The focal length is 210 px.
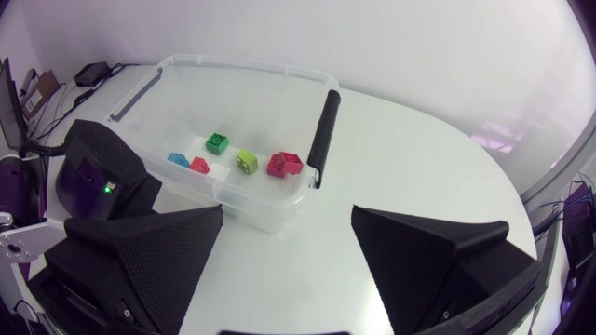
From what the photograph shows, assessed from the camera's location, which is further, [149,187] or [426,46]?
[426,46]

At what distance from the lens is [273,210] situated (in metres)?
0.161

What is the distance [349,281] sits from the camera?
0.264 metres

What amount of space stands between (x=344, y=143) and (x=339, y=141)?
10 millimetres

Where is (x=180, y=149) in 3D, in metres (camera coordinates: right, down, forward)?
(-0.217, -0.015, 0.382)

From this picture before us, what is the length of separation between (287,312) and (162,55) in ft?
2.640

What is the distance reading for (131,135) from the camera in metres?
0.264

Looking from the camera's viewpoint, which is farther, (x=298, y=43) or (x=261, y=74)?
(x=298, y=43)

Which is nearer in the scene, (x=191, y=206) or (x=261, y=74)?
(x=261, y=74)

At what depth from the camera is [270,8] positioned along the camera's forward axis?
0.414 metres

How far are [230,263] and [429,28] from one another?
1.984 ft

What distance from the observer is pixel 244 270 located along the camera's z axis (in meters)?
0.271

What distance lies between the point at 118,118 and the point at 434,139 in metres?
0.645

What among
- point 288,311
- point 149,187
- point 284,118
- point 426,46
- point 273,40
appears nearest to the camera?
point 149,187

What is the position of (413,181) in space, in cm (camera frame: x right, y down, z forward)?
(24.5, 5.0, 36.6)

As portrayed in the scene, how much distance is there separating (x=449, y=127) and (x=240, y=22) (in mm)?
635

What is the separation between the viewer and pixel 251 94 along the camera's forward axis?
0.960ft

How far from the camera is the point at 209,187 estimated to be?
0.562 ft

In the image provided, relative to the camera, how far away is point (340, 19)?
0.396m

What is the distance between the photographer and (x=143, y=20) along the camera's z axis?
0.465 meters

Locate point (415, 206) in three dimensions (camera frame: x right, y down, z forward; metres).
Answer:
(0.233, 0.092, 0.335)

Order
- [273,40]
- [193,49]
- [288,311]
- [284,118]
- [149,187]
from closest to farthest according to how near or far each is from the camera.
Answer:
[149,187], [288,311], [284,118], [273,40], [193,49]

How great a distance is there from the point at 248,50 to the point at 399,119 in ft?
1.438
